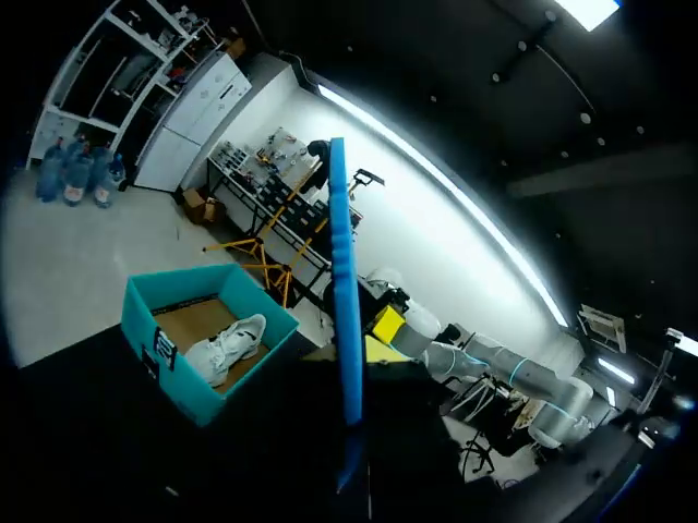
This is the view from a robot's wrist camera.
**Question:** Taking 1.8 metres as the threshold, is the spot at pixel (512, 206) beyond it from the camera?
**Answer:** yes

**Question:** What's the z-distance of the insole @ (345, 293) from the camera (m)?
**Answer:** 0.06 metres

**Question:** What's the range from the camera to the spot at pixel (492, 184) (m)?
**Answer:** 2.82 metres

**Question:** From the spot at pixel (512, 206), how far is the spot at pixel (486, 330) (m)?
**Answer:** 1.99 metres

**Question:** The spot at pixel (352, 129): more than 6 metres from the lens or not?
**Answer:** no

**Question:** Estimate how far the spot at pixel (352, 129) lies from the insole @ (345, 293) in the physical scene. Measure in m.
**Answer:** 3.57 metres

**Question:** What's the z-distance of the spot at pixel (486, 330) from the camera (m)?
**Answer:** 3.12 metres

